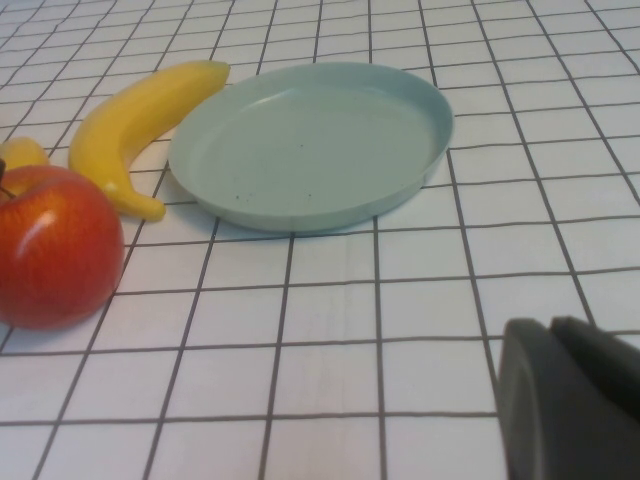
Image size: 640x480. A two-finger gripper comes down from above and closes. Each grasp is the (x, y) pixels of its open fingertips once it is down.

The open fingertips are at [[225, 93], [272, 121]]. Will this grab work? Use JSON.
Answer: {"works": false, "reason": "blocked"}

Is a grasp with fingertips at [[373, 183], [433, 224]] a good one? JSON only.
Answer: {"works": true}

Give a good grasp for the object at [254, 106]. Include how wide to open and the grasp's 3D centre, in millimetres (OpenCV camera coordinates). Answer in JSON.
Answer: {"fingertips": [[189, 241], [246, 198]], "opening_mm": 47, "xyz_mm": [-59, -20, 363]}

